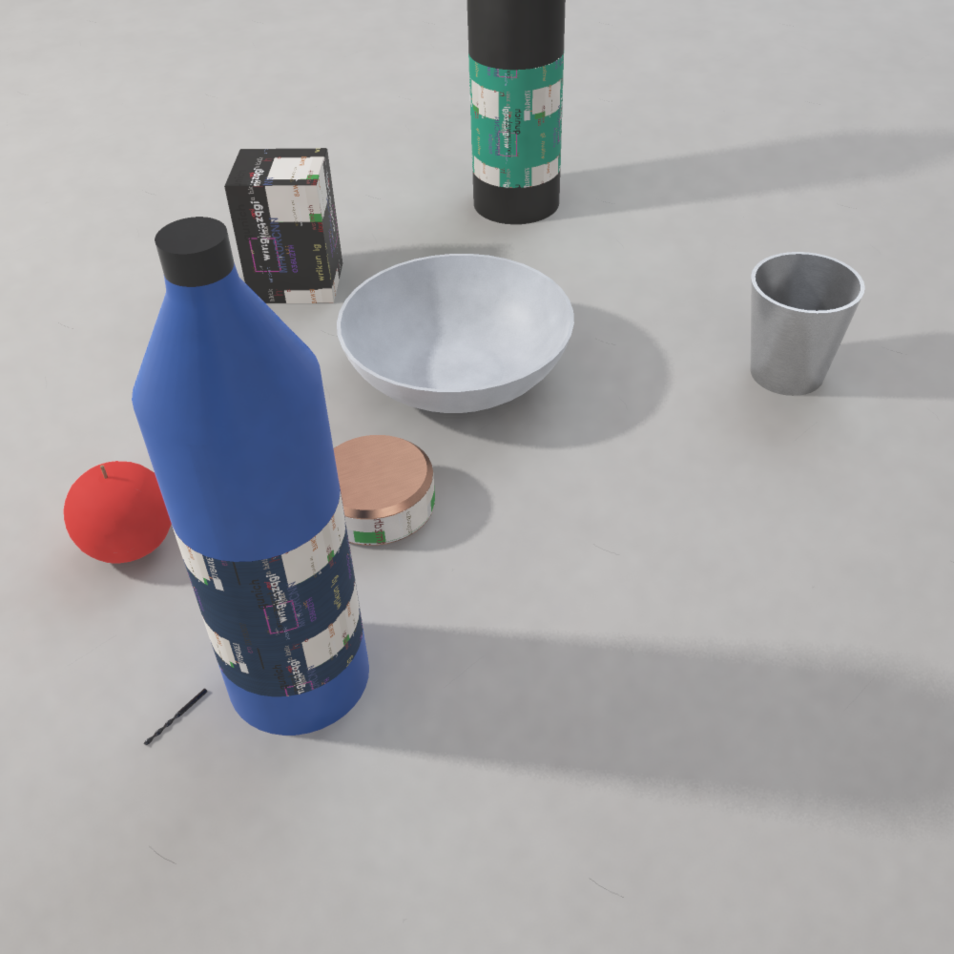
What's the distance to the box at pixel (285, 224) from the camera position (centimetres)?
89.1 cm.

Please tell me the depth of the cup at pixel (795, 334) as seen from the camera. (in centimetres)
78.5 cm.

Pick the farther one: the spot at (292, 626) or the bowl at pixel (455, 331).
The bowl at pixel (455, 331).

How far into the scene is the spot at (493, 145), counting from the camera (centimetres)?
98.6 cm.

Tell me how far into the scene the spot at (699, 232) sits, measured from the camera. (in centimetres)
101.8 cm.

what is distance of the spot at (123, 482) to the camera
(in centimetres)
69.0 cm.

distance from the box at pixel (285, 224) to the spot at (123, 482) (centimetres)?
30.6 cm.

